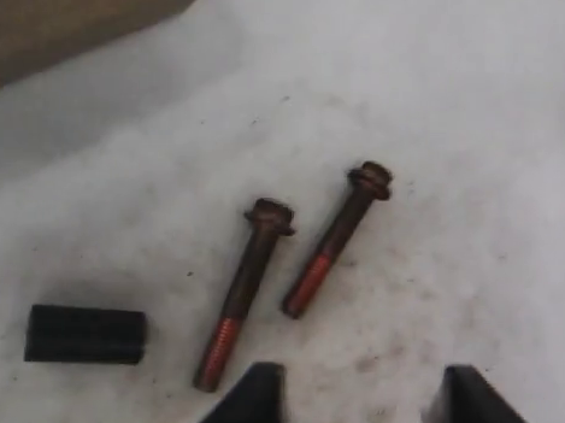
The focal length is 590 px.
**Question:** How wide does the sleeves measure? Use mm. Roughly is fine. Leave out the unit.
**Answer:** 17

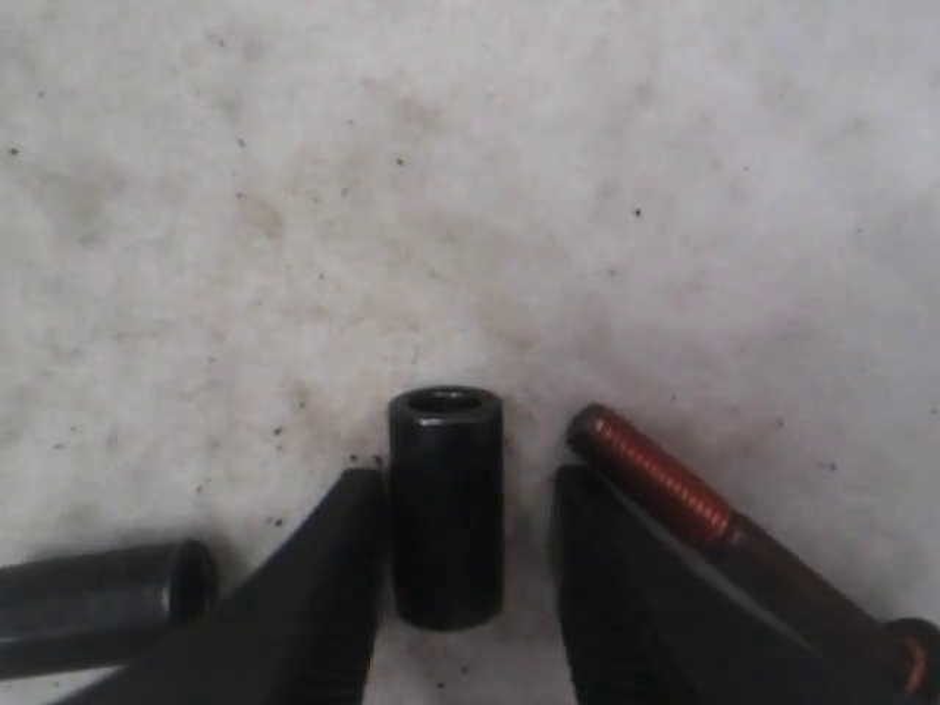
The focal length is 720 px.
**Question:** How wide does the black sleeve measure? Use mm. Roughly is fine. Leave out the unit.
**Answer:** 17

